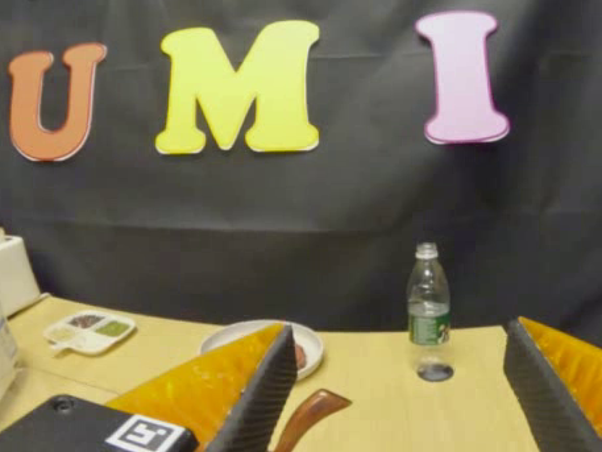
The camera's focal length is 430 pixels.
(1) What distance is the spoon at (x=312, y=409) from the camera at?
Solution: 331 mm
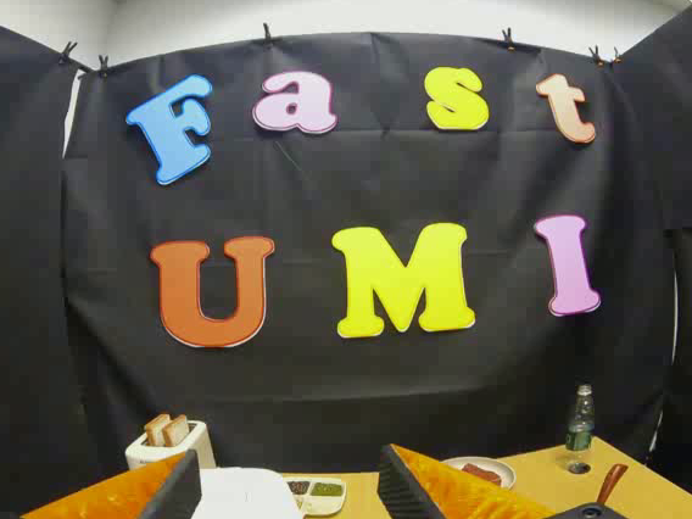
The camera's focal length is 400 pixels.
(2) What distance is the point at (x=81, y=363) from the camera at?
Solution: 779 mm
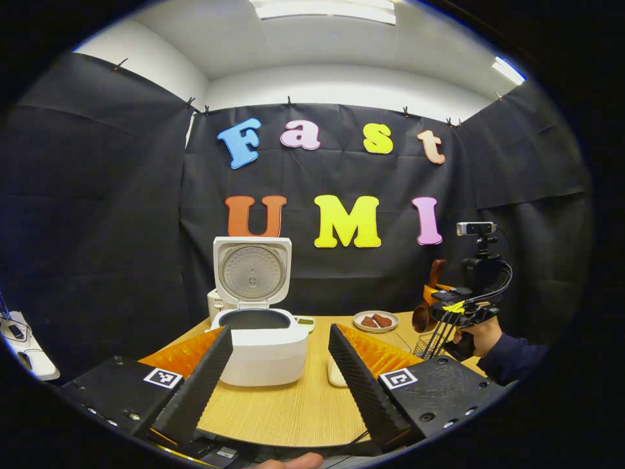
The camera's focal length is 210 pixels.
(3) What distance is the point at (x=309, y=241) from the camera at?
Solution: 957 mm
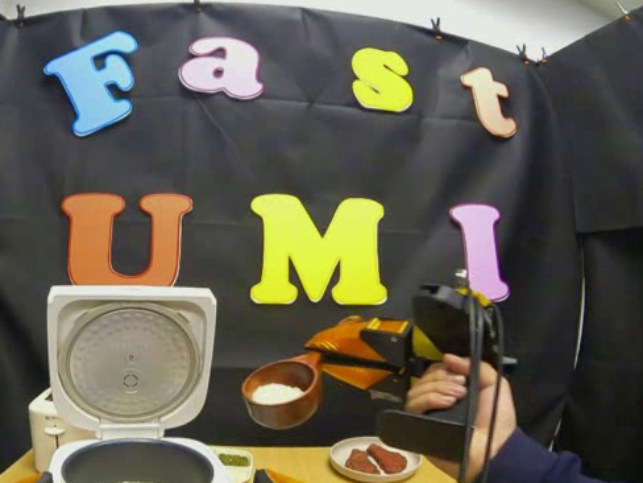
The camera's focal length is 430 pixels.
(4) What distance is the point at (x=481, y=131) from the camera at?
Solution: 1113 mm
